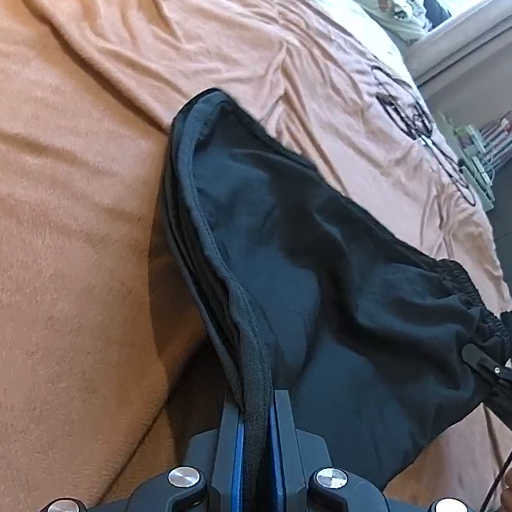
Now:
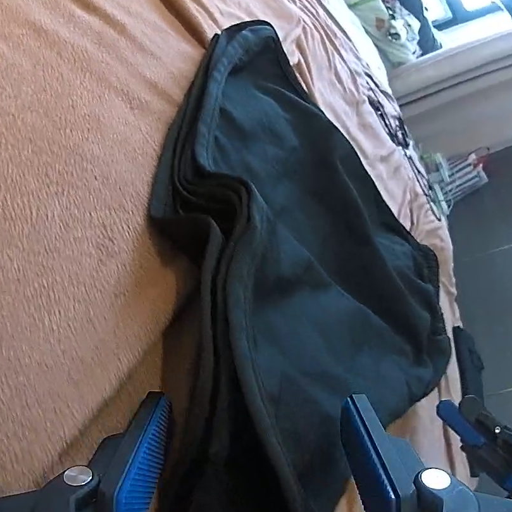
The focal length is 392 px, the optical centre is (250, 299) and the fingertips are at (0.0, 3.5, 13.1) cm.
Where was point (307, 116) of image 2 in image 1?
[280, 170]
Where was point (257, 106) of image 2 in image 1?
[230, 176]
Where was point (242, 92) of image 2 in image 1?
[212, 166]
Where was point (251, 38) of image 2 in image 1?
[205, 109]
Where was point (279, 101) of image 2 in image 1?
[251, 162]
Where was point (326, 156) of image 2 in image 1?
[304, 208]
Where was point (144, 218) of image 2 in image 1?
[117, 350]
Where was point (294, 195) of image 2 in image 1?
[276, 261]
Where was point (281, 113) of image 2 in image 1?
[254, 174]
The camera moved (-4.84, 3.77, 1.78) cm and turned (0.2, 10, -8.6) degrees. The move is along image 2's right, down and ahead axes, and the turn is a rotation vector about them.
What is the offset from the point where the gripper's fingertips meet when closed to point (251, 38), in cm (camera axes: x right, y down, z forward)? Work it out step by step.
Same point in image 1: (205, 109)
Lens distortion: large, but it mostly cancels out here
Without the rotation = (205, 109) rotated by (-0.2, -10, 8.6) degrees = (164, 95)
Parallax in x = 164 - 251 = -87 px
Pixels from centre = 164 - 250 = -86 px
Depth = (focal length * move right - pixels from centre * move ahead) / parallax = (392 * (-4.84) - (-86) * 1.78) / (-87) = (-1897.28 - (-153.08)) / (-87) = -1744.2 / (-87) = 20.0 cm
Right of the camera ~ 0.1 cm
Down from the camera ~ -15.9 cm
From the fingertips = (right, down, depth) - fingertips = (0.1, -15.9, 20.0) - (0.0, 3.5, 13.1) = (0.1, -19.4, 6.9) cm
If I closed now, would that point be between the fingertips? no
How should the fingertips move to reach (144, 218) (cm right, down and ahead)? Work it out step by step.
Same point in image 1: (117, 350)
Lens distortion: small
Without the rotation = (117, 350) rotated by (-0.2, -10, 8.6) degrees = (28, 328)
Parallax in x = 28 - 144 = -116 px
Pixels from centre = 28 - 250 = -222 px
Depth = (focal length * move right - pixels from centre * move ahead) / parallax = (392 * (-4.84) - (-222) * 1.78) / (-116) = (-1897.28 - (-395.16)) / (-116) = -1502.12 / (-116) = 12.9 cm
Right of the camera ~ -3.6 cm
Down from the camera ~ -2.8 cm
From the fingertips = (right, down, depth) - fingertips = (-3.6, -2.8, 12.9) - (0.0, 3.5, 13.1) = (-3.6, -6.3, -0.2) cm
If I closed now, would that point be between the fingertips? no
